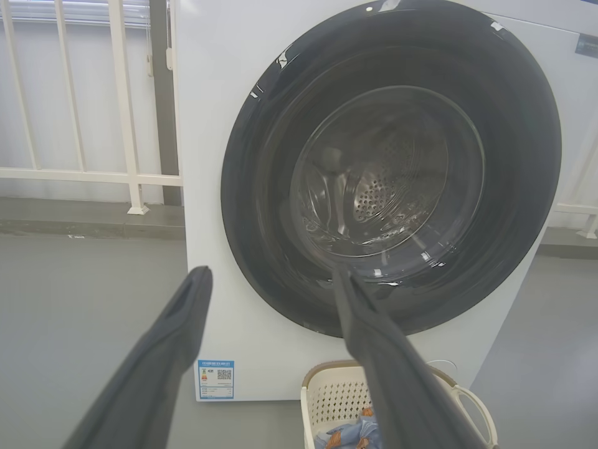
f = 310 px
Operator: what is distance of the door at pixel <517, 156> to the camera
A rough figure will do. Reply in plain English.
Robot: Seen from the camera, the door at pixel <517, 156> lies at a depth of 18 in.
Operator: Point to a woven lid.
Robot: I can't find the woven lid in this picture.
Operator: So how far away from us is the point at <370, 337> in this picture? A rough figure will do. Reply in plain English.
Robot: The camera sees the point at <370, 337> at a depth of 3 in.
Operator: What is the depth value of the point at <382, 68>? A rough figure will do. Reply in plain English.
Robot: The point at <382, 68> is at a depth of 15 in.
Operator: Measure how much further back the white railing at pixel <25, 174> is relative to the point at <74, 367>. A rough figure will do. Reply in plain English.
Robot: Relative to the camera, the white railing at pixel <25, 174> is deeper than the point at <74, 367> by 22 in.
